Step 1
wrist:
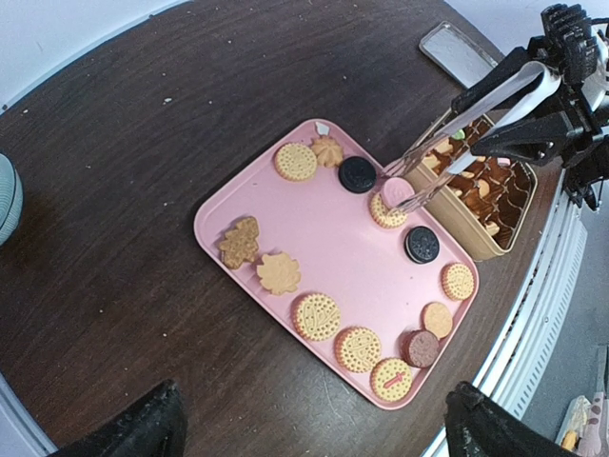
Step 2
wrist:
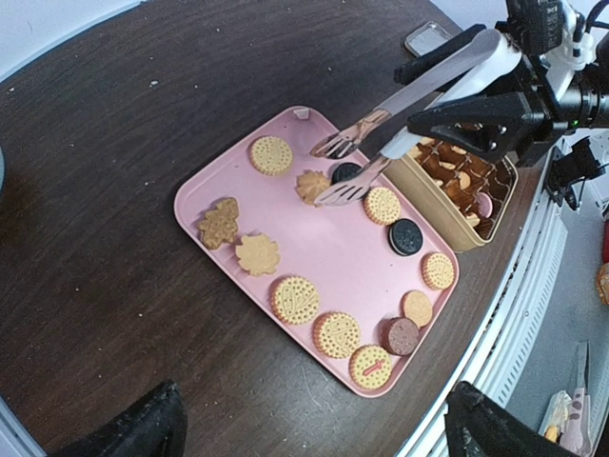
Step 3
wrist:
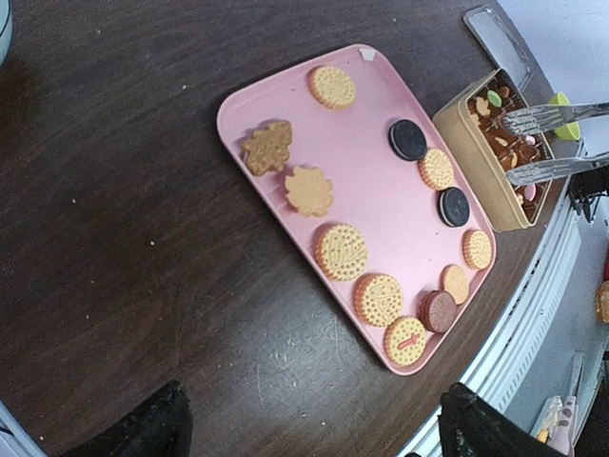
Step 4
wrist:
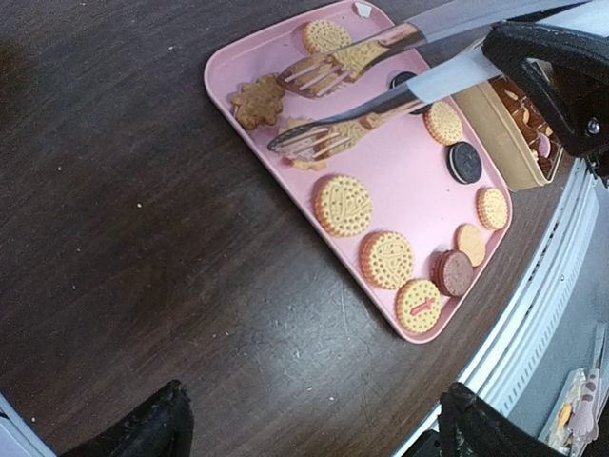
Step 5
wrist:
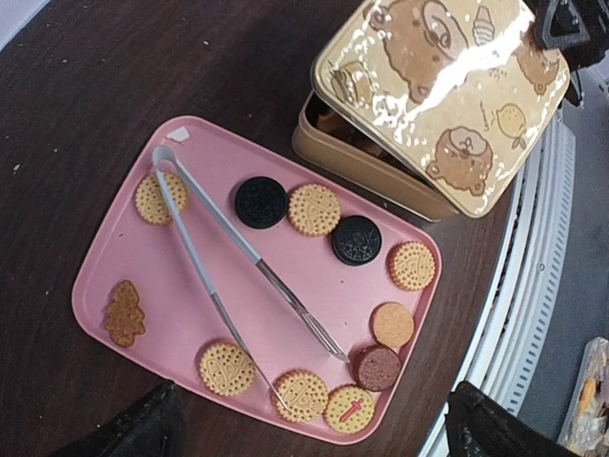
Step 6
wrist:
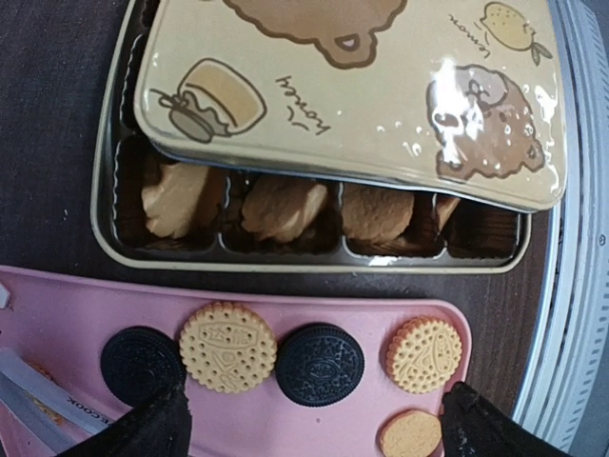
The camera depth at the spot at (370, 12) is 103 millimetres.
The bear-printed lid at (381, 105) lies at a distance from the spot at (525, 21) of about 106 millimetres.
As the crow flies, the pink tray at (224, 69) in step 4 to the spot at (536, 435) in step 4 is 618 millimetres.
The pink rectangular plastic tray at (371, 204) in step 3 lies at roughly 297 millimetres from the camera.
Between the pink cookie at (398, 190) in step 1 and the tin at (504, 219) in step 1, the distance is 169 millimetres.
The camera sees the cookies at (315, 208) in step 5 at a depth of 284 millimetres.
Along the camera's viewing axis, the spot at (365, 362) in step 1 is 312 millimetres out.
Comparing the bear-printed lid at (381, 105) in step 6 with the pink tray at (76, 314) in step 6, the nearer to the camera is the bear-printed lid.
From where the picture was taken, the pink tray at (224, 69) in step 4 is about 227 millimetres away.
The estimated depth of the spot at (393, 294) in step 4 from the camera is 265 millimetres.
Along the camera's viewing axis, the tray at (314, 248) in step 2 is 343 millimetres out.
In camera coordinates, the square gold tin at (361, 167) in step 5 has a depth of 273 millimetres.
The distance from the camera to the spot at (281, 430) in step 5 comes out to 259 millimetres.
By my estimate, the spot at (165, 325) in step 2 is 273 millimetres from the camera.
